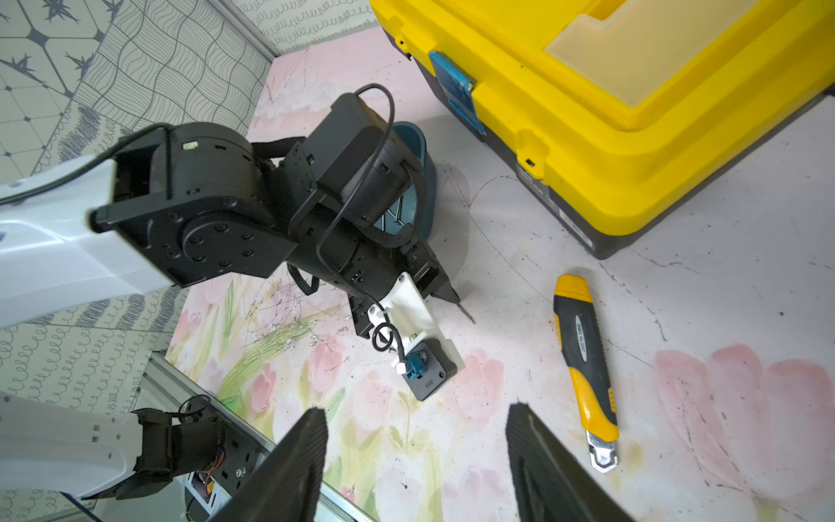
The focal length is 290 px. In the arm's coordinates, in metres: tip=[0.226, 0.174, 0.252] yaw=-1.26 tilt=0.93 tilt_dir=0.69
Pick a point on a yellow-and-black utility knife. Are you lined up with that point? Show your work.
Yellow-and-black utility knife: at (582, 357)
Spot straight below the gripper: (521, 393)
Gap right in the image ≈ 0.059 m
Gap up in the image ≈ 0.030 m
Image right, in the arm's axes = (cos(yaw), sin(yaw)) = (cos(-1.26), sin(-1.26)) = (0.306, -0.952)
Image up, in the arm's axes = (-sin(yaw), cos(yaw)) = (0.952, 0.306)
Move = gap right × image right + gap up × image up = 0.059 × (0.306, -0.952) + 0.030 × (0.952, 0.306) = (0.047, -0.047) m
Goal = tip + move = (0.226, 0.174) + (0.047, -0.047) = (0.273, 0.127) m
Distance to move = √(0.047² + (-0.047)²) = 0.066 m
Lined up (within 0.02 m)? 0.066 ≥ 0.02, so no
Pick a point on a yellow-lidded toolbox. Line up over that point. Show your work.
Yellow-lidded toolbox: at (632, 113)
Spot straight below the gripper: (521, 393)
Gap right in the image ≈ 0.094 m
Gap up in the image ≈ 0.129 m
Image right, in the arm's axes = (cos(yaw), sin(yaw)) = (cos(-1.26), sin(-1.26)) = (0.306, -0.952)
Image up, in the arm's axes = (-sin(yaw), cos(yaw)) = (0.952, 0.306)
Move = gap right × image right + gap up × image up = 0.094 × (0.306, -0.952) + 0.129 × (0.952, 0.306) = (0.152, -0.050) m
Goal = tip + move = (0.226, 0.174) + (0.152, -0.050) = (0.378, 0.124) m
Distance to move = √(0.152² + (-0.050)²) = 0.160 m
Lined up already (within 0.02 m)? 0.160 ≥ 0.02, so no
